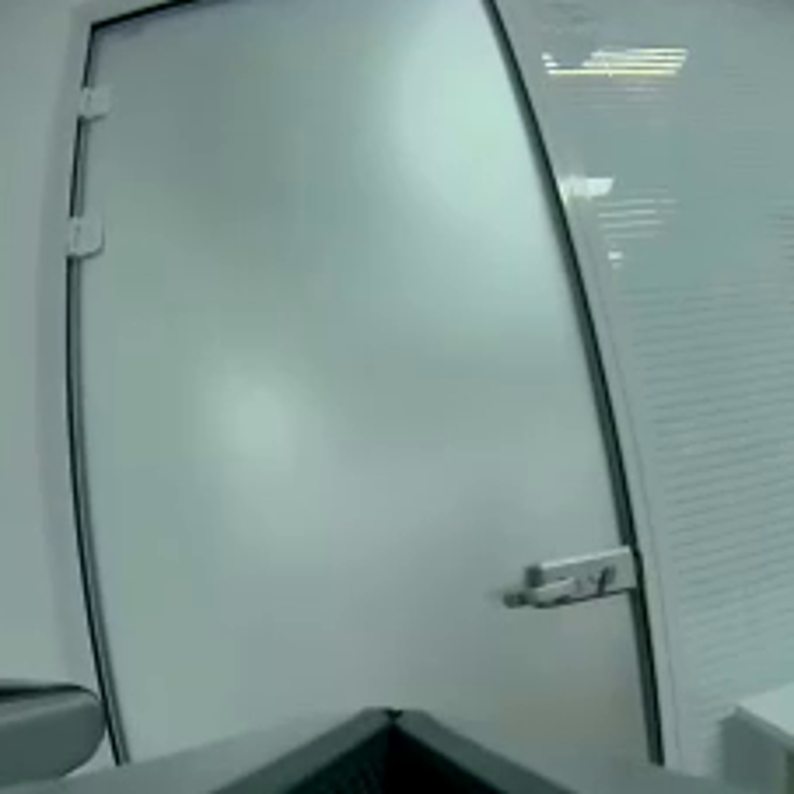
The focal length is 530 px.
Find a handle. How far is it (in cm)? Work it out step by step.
Location: (571, 585)
Opposite edges: (510, 589), (635, 569)
Size in the image = sqrt((635 - 510)^2 + (589 - 569)^2) = 127 px
Actual size: about 19.1 cm
Depth = focal length * actual size / size in the image = 530 * 19.1 / 127 = 79.7 cm
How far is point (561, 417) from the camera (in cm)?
78.4
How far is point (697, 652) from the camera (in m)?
0.736
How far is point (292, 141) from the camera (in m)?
0.846
